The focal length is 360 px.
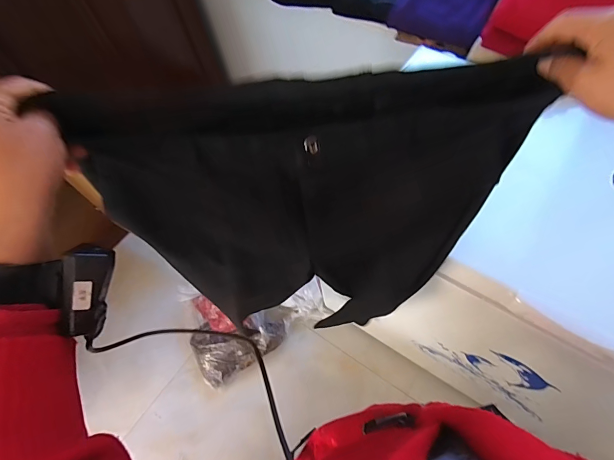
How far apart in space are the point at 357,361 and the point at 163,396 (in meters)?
0.736

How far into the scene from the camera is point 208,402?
4.380 ft

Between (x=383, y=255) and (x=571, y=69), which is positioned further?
(x=383, y=255)

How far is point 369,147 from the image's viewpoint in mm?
349

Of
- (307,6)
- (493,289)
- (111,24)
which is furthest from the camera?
(111,24)

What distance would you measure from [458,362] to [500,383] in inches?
4.68

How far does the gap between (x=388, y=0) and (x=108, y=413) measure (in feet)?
5.379

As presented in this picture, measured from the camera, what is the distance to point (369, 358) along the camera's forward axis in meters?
1.384

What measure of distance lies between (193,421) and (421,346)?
86.9 centimetres

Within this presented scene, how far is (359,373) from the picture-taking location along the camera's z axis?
55.11 inches

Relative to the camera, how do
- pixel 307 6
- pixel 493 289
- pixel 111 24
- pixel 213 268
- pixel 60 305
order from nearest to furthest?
1. pixel 60 305
2. pixel 213 268
3. pixel 493 289
4. pixel 307 6
5. pixel 111 24

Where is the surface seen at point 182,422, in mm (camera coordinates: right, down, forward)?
(-452, 706, 1322)

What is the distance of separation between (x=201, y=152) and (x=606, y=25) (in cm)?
33.6

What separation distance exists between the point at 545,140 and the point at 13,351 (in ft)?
2.749

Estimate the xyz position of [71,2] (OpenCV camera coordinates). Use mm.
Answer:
(-719, -696, 1186)

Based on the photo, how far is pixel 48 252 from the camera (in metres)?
0.296

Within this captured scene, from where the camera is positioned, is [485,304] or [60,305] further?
[485,304]

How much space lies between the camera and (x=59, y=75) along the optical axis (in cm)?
121.7

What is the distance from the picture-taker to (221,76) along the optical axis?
1639 millimetres

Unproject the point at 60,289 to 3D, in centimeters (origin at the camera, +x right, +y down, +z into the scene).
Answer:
(-18.9, 4.7, 28.9)

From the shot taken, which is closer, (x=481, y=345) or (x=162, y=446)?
(x=481, y=345)

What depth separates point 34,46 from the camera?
3.725ft

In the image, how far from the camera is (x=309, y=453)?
0.483 meters
